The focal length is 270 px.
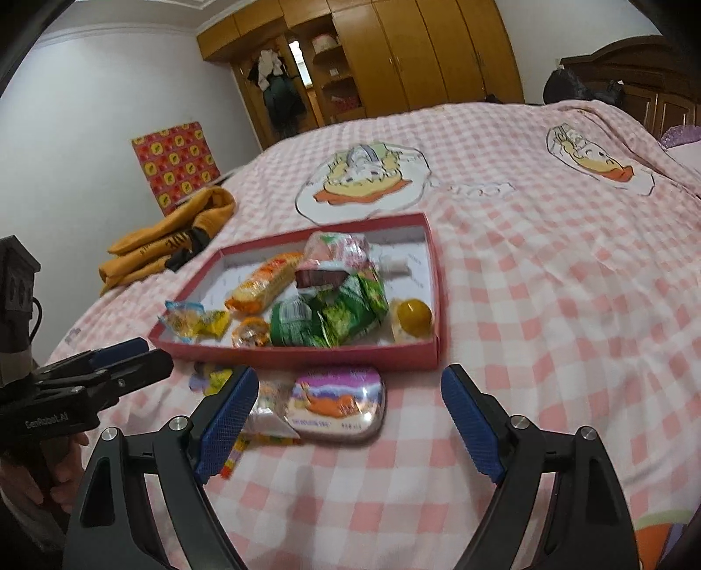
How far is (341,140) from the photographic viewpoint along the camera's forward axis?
2.120 feet

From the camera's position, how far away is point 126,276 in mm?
498

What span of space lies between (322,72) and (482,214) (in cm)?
316.8

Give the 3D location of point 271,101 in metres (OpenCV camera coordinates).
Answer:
(-0.877, -2.134, 2.328)

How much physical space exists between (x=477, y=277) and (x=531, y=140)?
1.736 feet

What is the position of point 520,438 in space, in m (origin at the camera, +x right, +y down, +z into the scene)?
(0.051, 0.043, 0.060)

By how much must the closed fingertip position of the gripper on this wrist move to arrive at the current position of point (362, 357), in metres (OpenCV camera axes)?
(0.006, 0.001, 0.032)

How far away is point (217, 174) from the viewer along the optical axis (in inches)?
88.78

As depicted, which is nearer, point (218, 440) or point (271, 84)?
point (218, 440)

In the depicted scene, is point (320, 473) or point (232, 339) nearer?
point (320, 473)

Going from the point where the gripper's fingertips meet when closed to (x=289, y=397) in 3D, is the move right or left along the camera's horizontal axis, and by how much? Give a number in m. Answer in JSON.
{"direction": "left", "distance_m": 0.042}

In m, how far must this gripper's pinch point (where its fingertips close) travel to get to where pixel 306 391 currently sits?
0.052

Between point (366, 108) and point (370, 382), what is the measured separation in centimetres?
272.8

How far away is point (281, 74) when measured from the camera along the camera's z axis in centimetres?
210.6

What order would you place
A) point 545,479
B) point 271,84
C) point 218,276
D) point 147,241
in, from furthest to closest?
1. point 271,84
2. point 147,241
3. point 218,276
4. point 545,479

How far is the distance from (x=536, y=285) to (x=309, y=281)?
0.189 metres

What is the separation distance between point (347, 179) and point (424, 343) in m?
0.470

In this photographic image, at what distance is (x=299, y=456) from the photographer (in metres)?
0.141

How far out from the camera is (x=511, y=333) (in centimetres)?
15.7

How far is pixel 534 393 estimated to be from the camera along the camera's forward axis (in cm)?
11.9

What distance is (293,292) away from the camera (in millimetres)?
267

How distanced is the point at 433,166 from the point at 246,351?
1.571ft

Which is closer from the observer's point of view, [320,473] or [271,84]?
[320,473]

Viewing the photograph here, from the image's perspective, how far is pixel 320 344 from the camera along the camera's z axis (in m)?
0.180

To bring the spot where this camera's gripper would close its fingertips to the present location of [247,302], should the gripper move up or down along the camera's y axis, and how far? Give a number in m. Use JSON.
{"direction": "up", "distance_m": 0.029}

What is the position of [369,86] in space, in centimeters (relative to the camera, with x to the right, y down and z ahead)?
(17.4, -197.0, 199.5)

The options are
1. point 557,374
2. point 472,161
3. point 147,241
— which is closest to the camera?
point 557,374
